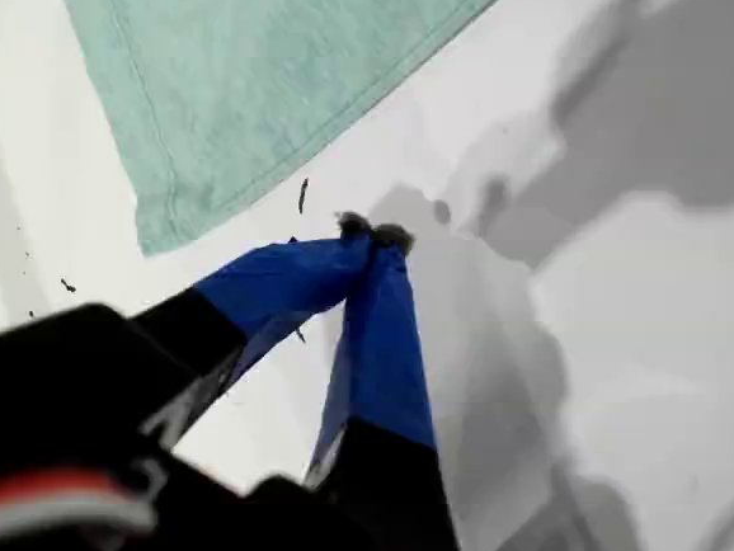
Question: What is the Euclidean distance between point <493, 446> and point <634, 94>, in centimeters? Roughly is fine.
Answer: My estimate is 10 cm.

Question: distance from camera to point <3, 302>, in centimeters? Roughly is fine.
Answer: 32 cm.

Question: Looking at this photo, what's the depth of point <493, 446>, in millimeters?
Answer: Close to 175 mm.

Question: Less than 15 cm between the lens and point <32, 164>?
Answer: no

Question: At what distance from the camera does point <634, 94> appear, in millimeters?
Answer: It's about 145 mm away.

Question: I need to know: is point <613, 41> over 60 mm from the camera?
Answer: yes

